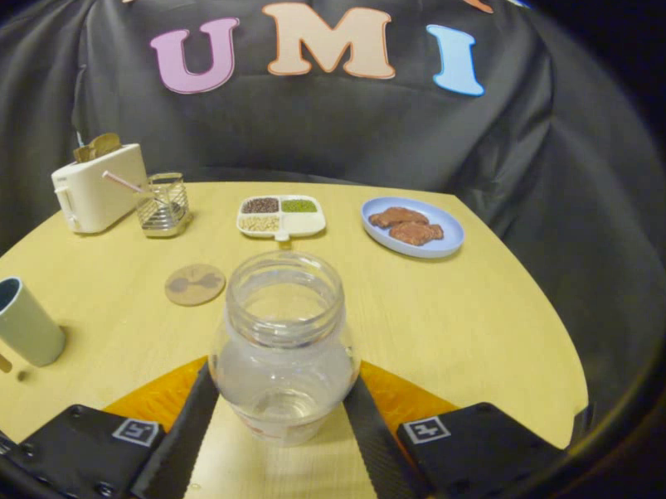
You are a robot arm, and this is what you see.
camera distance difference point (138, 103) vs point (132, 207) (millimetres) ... 113
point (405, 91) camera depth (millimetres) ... 598
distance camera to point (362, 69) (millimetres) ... 566
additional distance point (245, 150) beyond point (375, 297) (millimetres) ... 407
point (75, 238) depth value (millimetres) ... 397
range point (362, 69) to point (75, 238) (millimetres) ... 852
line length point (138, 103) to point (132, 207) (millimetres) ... 520
